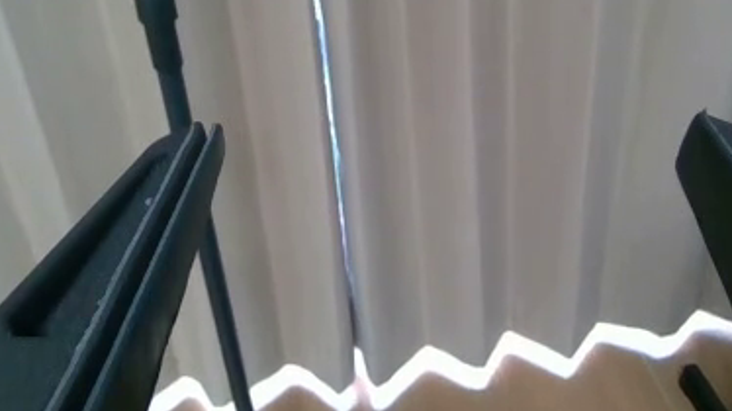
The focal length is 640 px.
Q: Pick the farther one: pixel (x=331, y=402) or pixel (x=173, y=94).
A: pixel (x=331, y=402)
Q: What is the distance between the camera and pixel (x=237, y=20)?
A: 86.3 centimeters
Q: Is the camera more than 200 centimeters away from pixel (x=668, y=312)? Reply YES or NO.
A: NO
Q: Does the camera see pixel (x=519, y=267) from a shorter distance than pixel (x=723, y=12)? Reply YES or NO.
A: NO
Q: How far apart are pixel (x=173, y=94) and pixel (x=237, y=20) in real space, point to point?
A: 31.5 centimeters
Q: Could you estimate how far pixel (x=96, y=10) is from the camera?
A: 82.4 centimeters
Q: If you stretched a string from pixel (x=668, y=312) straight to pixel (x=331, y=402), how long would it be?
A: 63.7 centimeters
